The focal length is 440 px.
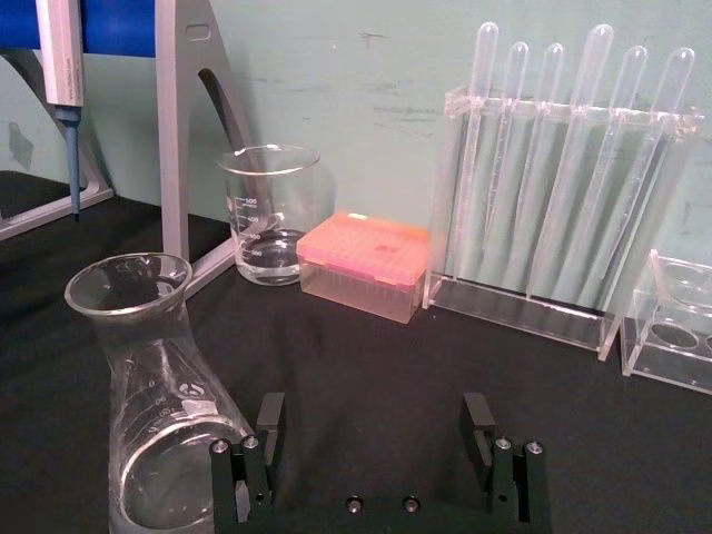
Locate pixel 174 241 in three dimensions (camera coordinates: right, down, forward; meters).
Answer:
(-0.162, -0.023, 0.395)

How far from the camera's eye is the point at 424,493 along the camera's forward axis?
0.825 ft

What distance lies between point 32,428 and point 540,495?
1.025 ft

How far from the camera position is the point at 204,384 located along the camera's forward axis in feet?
0.65

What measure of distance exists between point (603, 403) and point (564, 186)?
0.563 feet

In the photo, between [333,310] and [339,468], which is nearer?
[339,468]

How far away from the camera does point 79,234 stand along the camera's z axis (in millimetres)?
526

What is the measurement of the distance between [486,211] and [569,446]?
20.9cm

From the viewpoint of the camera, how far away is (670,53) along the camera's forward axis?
0.30 metres

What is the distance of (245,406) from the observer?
1.000 ft

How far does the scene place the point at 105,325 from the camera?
158 millimetres

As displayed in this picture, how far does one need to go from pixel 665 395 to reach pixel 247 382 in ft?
1.00

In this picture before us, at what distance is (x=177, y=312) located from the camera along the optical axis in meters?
0.17

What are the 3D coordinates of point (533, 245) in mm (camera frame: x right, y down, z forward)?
(165, -20, 400)

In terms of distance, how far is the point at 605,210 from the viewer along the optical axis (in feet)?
1.18

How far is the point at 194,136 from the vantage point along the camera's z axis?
1.704ft

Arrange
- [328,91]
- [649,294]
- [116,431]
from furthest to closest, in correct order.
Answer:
[328,91]
[649,294]
[116,431]

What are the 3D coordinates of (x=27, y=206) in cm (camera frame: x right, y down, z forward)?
(-45.7, -8.6, 60.9)

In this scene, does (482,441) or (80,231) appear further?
(80,231)

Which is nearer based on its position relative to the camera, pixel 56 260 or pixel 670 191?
pixel 670 191

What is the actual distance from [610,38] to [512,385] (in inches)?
9.79

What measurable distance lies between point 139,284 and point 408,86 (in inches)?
11.64

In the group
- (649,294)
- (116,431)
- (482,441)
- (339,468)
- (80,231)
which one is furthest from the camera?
(80,231)
